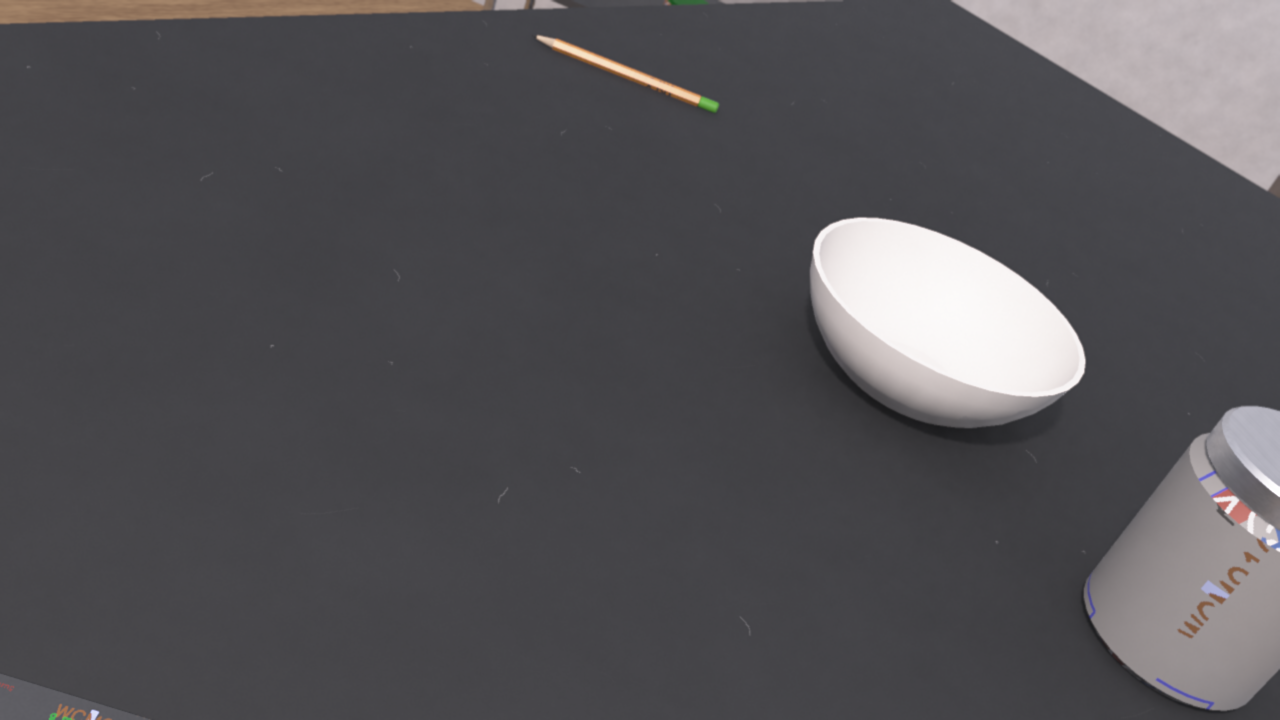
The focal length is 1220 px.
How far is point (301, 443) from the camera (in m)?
0.48
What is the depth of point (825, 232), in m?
0.65
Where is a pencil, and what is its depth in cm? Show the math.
Pixel: (629, 73)
Edges: (532, 35), (717, 108)
Apparent size = √((717 − 532)² + (108 − 35)²) = 199 px
Actual size ≈ 14.1 cm
Distance = focal length × actual size ÷ apparent size = 1220 × 14.1 ÷ 199 = 86.4 cm
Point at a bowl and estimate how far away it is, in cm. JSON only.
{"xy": [938, 325], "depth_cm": 70.0}
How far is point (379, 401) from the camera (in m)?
0.51
